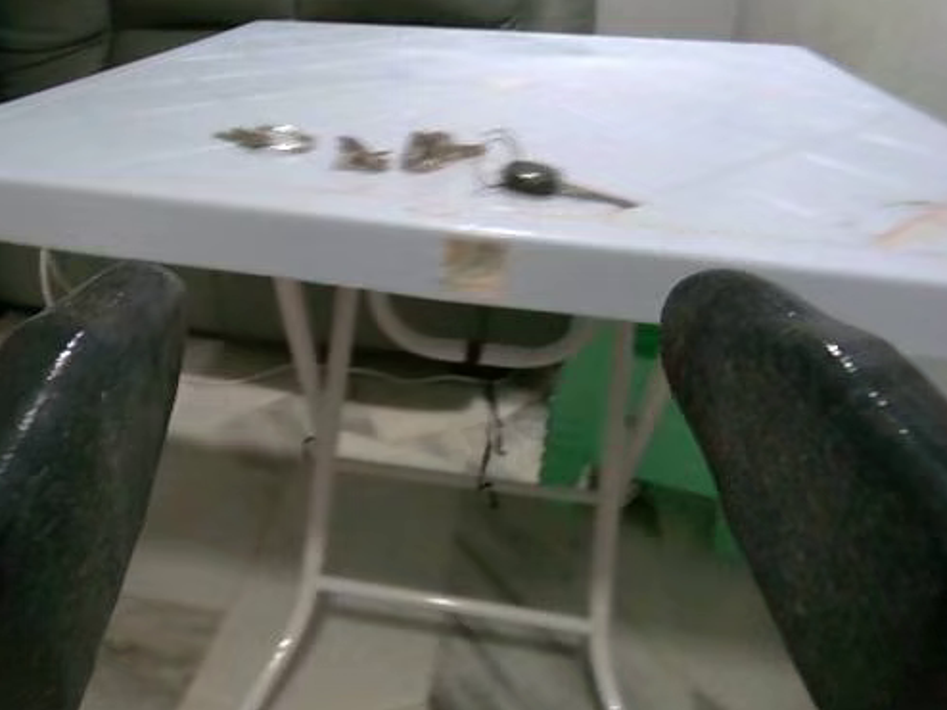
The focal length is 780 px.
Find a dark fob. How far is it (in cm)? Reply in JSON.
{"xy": [537, 179], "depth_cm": 45.2}
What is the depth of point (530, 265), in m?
0.395
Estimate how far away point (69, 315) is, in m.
0.078
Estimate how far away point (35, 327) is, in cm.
7.6
